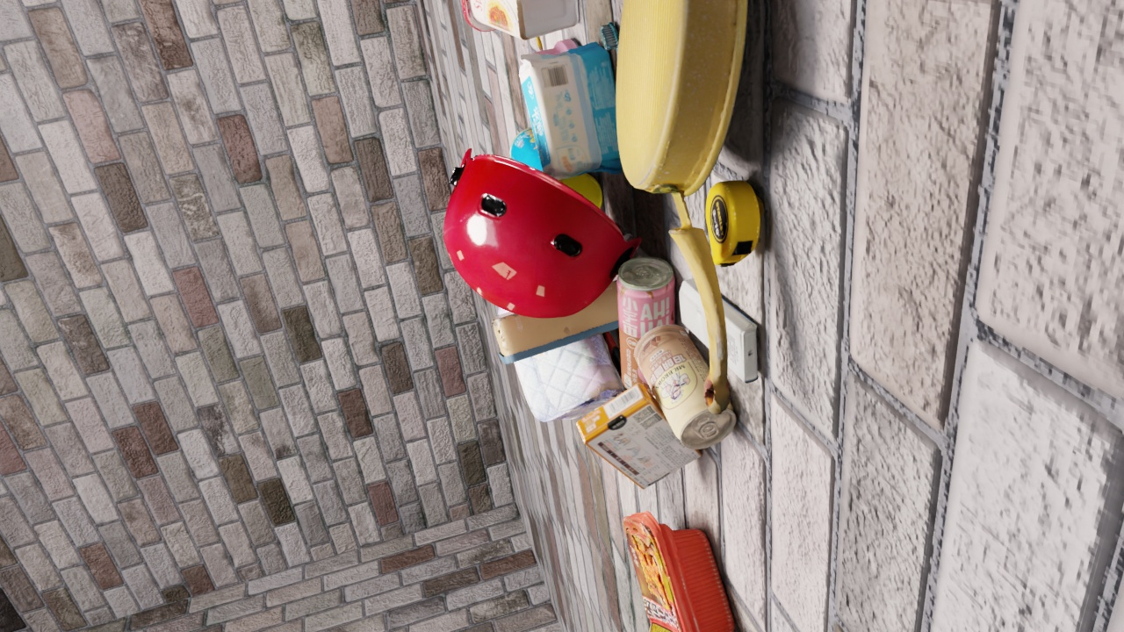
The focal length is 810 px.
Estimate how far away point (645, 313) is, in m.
0.80
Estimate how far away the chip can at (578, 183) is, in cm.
105.8
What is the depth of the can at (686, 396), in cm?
76.1
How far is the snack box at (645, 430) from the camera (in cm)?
80.9
